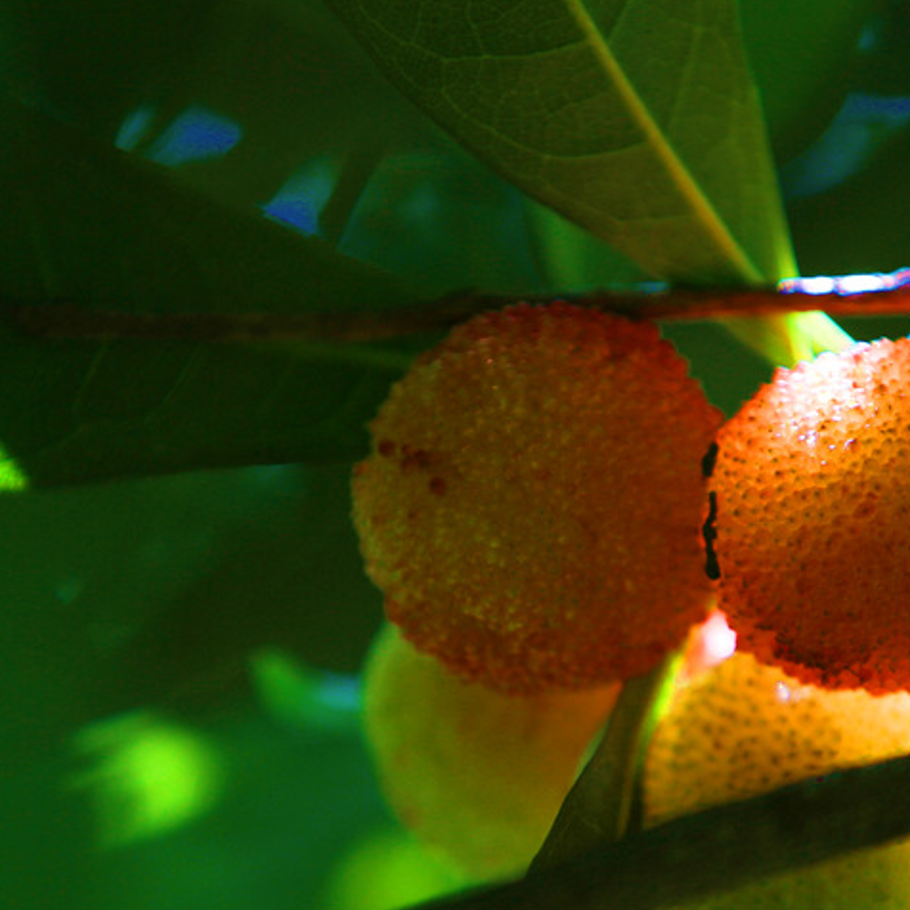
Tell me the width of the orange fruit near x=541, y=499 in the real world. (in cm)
roughly 2.0 centimeters
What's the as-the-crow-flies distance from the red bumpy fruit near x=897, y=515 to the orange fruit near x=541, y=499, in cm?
roughly 2.0 centimeters
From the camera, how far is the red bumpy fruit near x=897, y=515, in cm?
roughly 12.7 centimeters
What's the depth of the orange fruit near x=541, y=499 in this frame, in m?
roughly 0.131 meters
